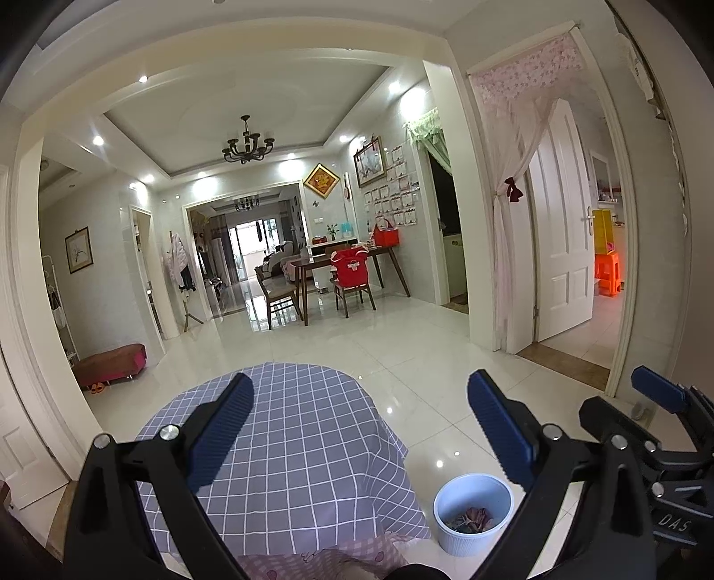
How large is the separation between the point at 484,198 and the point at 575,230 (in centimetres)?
89.8

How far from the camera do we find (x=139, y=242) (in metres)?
3.093

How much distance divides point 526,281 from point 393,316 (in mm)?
1633

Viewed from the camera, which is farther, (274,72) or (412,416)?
(274,72)

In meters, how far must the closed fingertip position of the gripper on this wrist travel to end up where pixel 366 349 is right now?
2.266

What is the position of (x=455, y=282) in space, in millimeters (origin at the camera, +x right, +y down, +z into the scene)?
(1145, -169, 3111)

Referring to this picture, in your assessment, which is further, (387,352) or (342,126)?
(342,126)

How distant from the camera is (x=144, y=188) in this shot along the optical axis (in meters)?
2.959

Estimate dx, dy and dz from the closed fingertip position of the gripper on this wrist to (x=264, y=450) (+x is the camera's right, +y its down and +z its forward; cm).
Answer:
(-16.4, 23.5, 27.6)

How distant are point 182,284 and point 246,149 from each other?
2.422 m

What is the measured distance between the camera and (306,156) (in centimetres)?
437.5

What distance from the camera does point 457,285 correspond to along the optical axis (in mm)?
3126

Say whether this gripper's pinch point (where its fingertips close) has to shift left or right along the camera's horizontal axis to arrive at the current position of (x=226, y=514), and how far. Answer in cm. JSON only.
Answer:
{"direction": "left", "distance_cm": 18.7}

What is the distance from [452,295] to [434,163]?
152.6 cm

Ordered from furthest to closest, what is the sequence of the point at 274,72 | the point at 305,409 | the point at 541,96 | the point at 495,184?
the point at 274,72
the point at 495,184
the point at 541,96
the point at 305,409

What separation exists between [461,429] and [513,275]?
1031mm

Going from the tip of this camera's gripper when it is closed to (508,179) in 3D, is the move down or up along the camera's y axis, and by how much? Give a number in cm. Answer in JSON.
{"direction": "up", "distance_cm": 73.3}

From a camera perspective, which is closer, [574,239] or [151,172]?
[574,239]

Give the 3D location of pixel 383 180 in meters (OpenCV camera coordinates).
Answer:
(0.335, -1.561, 3.455)

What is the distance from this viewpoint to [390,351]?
7.335ft

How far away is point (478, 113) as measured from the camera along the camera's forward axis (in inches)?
54.28

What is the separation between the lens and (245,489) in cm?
31.5

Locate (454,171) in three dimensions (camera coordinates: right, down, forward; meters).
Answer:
(0.686, -0.901, 1.734)

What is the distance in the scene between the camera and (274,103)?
2.404 meters

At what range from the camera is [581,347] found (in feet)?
5.019

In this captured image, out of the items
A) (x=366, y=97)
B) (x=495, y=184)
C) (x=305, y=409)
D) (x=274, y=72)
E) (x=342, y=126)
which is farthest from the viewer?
(x=342, y=126)

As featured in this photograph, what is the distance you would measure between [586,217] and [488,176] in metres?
1.029
